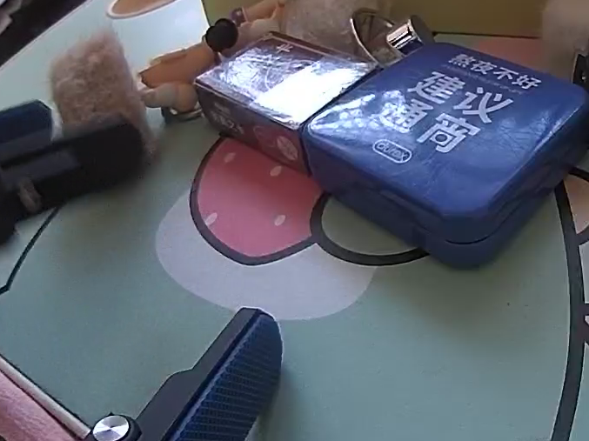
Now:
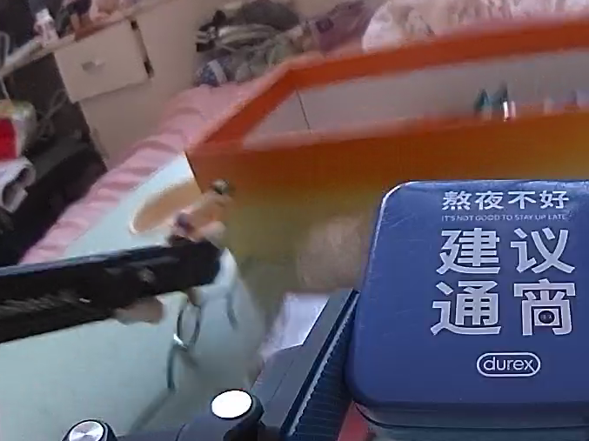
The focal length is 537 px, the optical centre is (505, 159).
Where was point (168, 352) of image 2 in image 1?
hidden
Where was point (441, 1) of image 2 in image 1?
out of view
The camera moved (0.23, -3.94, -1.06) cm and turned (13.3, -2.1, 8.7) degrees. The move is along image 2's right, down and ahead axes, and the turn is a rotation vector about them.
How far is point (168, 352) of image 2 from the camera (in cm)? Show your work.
Match in image 1: hidden, so can't triangulate
Estimated depth ~ 20.2 cm
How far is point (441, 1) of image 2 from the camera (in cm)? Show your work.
Match in image 1: out of view, so can't triangulate
Estimated depth ~ 77.9 cm
